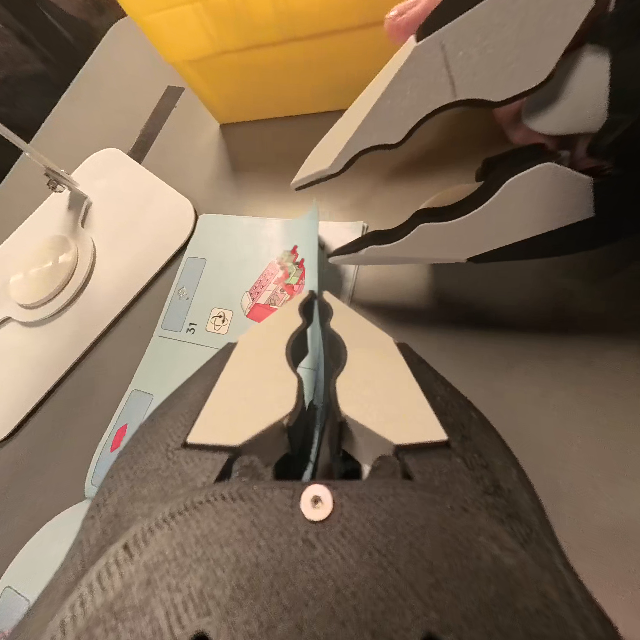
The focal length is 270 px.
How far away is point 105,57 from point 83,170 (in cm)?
18.1

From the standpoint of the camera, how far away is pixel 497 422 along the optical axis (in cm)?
12.2

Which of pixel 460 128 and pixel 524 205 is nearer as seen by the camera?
pixel 524 205

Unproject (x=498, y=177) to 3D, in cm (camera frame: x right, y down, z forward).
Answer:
(6.6, -5.2, 9.9)

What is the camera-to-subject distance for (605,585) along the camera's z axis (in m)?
0.10

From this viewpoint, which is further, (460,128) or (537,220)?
(460,128)

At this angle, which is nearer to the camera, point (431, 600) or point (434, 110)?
point (431, 600)

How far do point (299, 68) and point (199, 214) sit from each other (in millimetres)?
117

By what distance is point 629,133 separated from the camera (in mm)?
79

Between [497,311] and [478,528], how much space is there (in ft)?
0.38

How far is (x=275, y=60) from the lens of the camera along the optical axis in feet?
0.56

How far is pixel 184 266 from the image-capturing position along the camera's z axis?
19.1 cm

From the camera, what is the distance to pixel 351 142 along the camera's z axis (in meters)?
0.10

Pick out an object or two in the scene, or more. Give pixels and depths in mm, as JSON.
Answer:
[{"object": "grey table", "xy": [502, 363], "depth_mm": 129}, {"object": "yellow bin", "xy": [277, 62], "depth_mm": 171}, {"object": "light-blue instruction booklet", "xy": [242, 263], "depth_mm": 180}]

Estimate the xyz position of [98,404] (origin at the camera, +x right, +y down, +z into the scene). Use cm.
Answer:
(-14.4, 5.5, 17.4)

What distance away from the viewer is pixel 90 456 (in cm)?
16.4

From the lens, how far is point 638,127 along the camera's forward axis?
0.255 feet

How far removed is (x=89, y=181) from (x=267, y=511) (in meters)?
0.32
